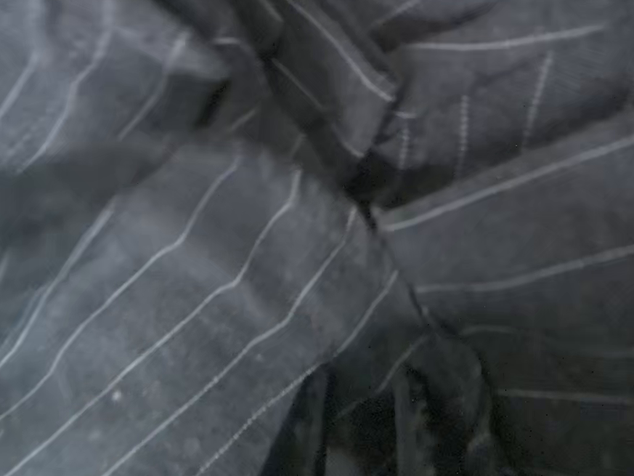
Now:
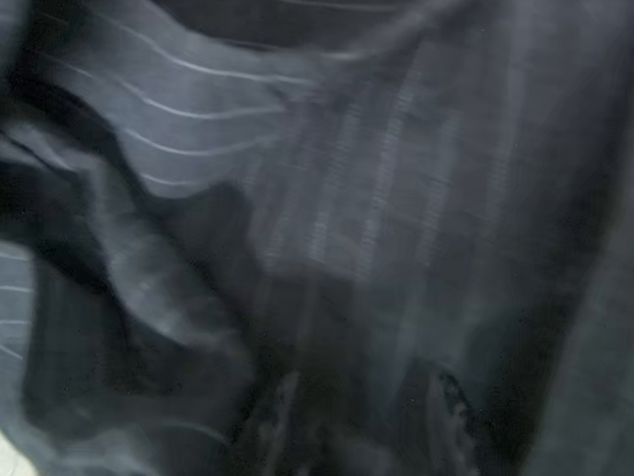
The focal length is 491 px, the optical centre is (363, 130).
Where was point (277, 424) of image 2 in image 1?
on the gripper
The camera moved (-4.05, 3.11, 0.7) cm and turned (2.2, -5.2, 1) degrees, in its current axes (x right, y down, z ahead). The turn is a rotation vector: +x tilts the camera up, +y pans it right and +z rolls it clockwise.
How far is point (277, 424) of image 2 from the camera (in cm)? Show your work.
Match in image 1: it moves with the camera, so can't triangulate
Depth ~ 7.9 cm
